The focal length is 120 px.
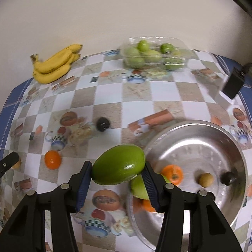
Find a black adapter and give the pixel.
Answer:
[233, 83]

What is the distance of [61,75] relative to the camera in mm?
346

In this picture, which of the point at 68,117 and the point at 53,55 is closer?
the point at 68,117

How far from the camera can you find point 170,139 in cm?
18.9

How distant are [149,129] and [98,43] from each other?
1.188ft

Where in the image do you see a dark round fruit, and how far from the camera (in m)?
(103, 124), 0.218 m

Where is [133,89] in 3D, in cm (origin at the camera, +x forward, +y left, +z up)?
(26.9, -1.7, 8.5)

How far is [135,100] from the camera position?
0.835 ft

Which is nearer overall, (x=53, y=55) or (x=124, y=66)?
(x=124, y=66)

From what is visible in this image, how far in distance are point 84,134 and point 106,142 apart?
0.053m

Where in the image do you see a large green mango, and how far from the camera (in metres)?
(118, 164), 0.094 metres

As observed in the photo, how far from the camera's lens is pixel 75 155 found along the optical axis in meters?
0.220

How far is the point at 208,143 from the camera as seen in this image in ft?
0.612

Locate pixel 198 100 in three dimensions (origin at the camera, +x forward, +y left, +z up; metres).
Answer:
(0.236, -0.169, 0.061)

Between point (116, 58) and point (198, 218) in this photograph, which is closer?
point (198, 218)

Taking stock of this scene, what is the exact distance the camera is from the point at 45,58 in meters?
0.359

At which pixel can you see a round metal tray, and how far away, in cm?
[200,140], 19.1 cm

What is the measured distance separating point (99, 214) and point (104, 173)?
0.135 metres

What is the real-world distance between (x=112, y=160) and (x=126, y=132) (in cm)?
13.1

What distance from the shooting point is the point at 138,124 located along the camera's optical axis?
23.0cm

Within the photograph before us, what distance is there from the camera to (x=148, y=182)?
0.087m

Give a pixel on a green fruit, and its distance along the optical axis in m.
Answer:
[138, 187], 0.134 m

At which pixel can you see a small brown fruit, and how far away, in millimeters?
[206,180], 147 millimeters
